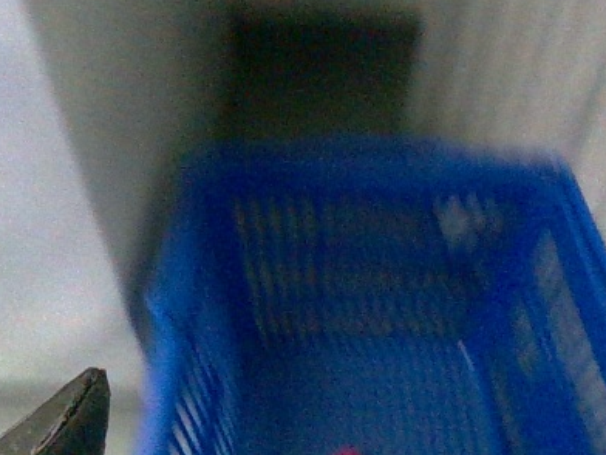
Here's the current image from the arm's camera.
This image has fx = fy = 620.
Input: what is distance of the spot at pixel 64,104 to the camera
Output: 36.1 cm
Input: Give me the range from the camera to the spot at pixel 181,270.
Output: 43.3 cm
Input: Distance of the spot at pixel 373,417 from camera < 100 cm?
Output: yep
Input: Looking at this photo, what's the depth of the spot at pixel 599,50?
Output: 48.9 cm
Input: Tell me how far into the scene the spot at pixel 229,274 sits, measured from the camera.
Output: 57.1 cm
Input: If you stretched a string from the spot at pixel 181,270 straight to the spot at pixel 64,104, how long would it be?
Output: 13.6 cm
